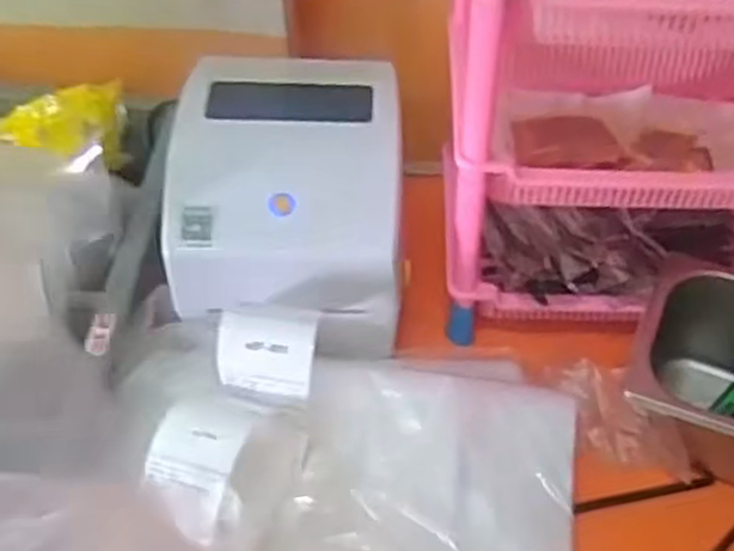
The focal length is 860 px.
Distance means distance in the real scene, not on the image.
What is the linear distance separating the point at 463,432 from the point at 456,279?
0.141 m

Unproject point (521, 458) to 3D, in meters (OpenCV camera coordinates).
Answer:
(0.115, 0.136, 0.616)

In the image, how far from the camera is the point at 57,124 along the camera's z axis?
0.671m

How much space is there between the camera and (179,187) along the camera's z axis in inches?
25.78

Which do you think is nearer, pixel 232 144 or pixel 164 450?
pixel 164 450

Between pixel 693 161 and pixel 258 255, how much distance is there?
0.354 metres

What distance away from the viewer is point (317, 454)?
0.632 metres

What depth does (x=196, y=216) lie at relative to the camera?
2.103ft

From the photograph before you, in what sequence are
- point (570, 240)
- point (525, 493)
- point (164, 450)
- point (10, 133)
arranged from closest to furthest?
point (164, 450)
point (525, 493)
point (10, 133)
point (570, 240)

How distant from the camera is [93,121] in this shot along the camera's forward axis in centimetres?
77.6

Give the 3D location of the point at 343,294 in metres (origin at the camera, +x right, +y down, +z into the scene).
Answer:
(-0.016, 0.016, 0.637)

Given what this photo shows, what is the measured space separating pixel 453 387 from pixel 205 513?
0.216 m

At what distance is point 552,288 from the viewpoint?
70.7cm

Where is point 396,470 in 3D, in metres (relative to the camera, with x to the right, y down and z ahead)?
(0.022, 0.145, 0.623)

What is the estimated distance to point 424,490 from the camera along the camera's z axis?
2.001 ft

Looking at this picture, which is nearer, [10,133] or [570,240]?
[10,133]

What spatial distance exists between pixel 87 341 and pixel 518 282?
33.7cm

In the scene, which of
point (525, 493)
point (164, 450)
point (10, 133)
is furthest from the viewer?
point (10, 133)

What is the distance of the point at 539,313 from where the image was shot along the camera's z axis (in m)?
0.702

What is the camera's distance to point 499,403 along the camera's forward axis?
0.642m

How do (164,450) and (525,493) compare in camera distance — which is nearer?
(164,450)

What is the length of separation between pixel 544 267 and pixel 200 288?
0.280 metres

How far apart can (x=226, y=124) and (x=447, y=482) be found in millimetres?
320
